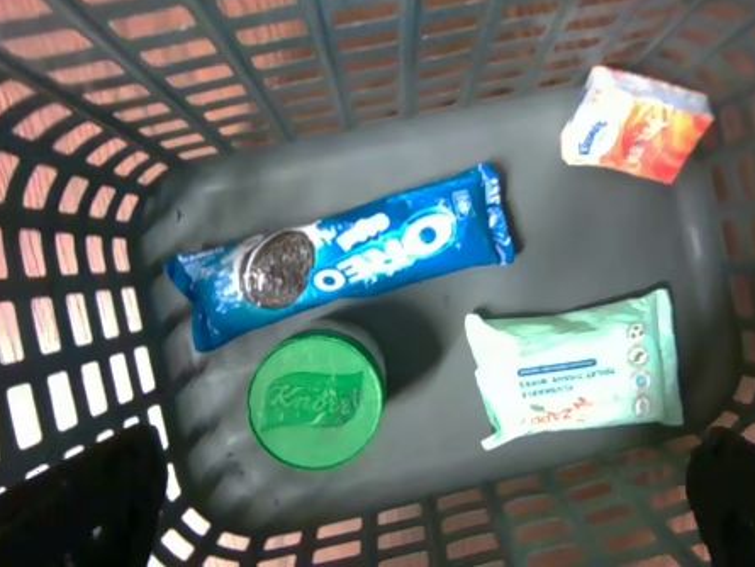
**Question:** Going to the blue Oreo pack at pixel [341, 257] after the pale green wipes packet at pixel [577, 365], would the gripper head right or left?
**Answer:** left

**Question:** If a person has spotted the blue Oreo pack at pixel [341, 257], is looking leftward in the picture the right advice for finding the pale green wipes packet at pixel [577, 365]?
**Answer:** no

